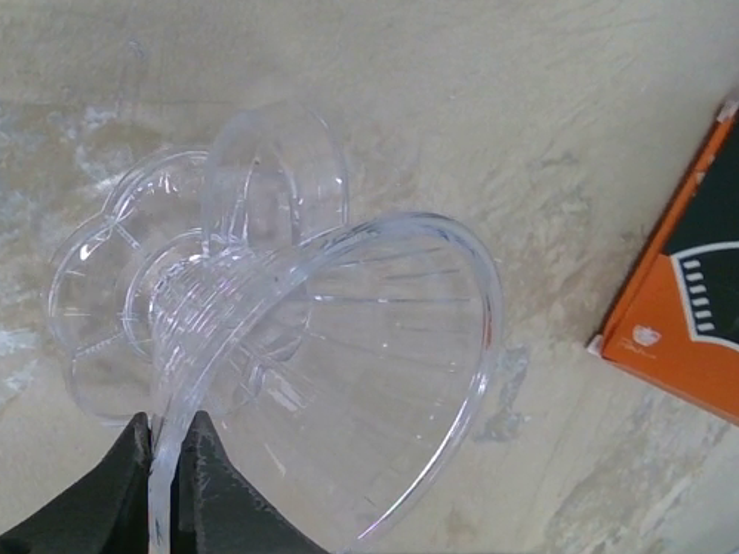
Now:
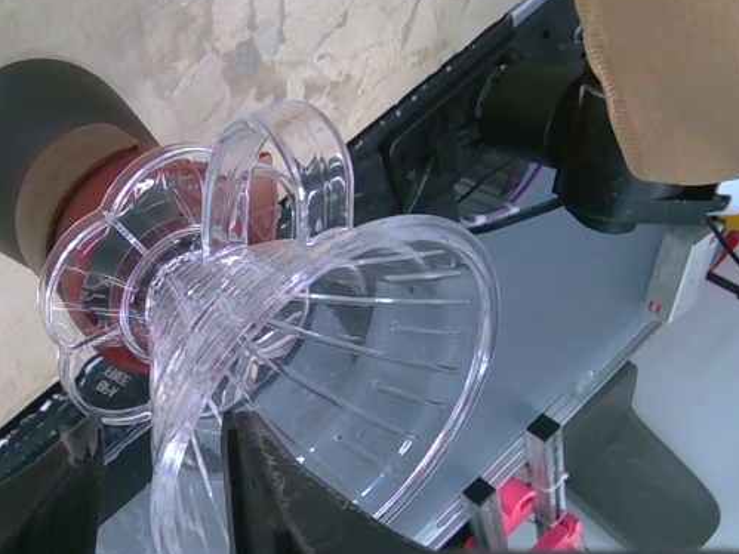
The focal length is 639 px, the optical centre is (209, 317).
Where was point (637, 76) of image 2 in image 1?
out of view
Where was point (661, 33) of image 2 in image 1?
out of view
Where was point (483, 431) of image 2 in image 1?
out of view
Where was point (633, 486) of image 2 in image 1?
out of view
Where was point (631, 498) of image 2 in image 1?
out of view
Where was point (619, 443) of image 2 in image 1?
out of view
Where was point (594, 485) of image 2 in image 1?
out of view
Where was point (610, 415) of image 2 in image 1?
out of view
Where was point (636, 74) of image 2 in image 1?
out of view
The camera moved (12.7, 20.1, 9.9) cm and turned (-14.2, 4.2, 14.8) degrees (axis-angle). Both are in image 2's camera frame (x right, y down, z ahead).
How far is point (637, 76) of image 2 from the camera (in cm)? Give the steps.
Match in image 1: out of view, so can't triangulate
Depth by eye ≈ 16.8 cm
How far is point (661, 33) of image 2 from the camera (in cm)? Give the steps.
Match in image 1: out of view, so can't triangulate
Depth by eye ≈ 15.6 cm
